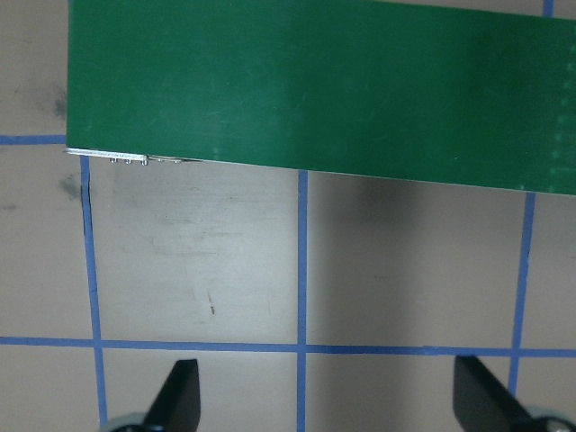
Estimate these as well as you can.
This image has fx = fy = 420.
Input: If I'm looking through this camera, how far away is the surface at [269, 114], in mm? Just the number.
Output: 373
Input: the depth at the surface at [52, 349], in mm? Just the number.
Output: 498
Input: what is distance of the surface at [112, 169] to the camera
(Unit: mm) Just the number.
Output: 461
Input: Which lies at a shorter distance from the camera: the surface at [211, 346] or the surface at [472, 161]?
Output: surface at [472, 161]
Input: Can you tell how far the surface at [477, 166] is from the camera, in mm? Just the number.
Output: 374
